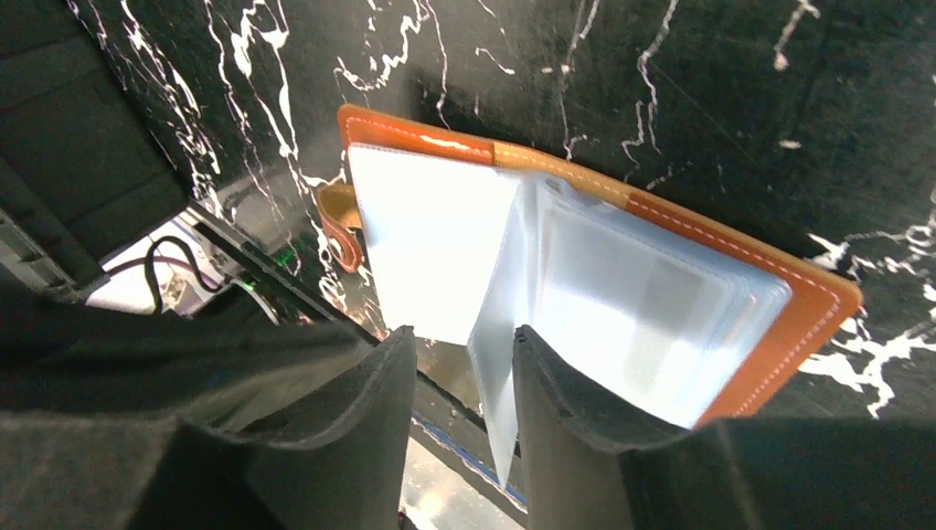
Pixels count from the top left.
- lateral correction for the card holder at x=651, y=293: Right
